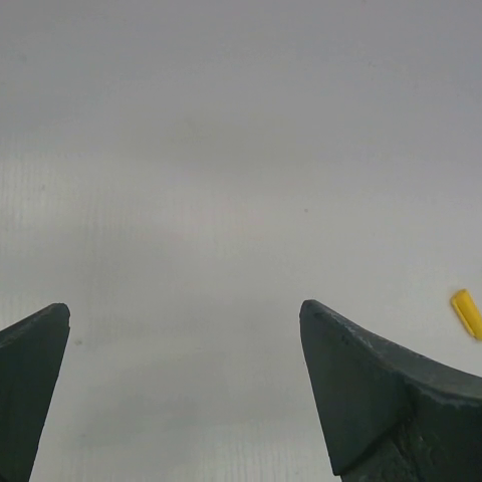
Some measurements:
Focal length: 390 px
The left-right offset of the yellow-ended pen at x=462, y=301 with respect to the end effector is 21.3 cm to the right.
As far as I can tell, the yellow-ended pen at x=462, y=301 is 30.7 cm from the camera.
